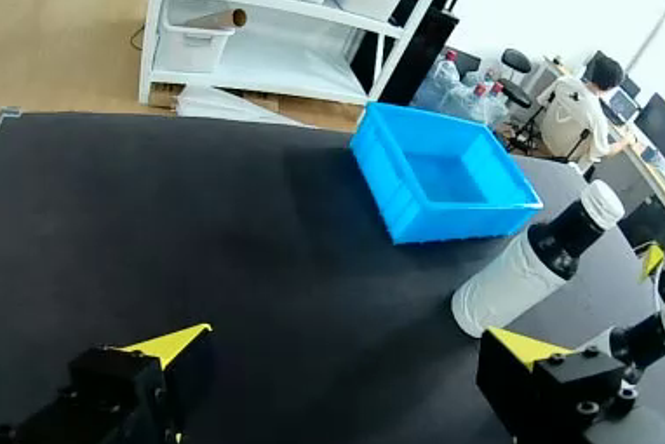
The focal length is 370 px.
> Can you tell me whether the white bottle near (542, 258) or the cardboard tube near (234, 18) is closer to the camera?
That would be the white bottle.
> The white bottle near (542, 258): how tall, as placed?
I'd say 7.4 in.
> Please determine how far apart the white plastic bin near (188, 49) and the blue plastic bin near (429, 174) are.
approx 49.8 in
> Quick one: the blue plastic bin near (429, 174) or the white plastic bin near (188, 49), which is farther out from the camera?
The white plastic bin, by depth.
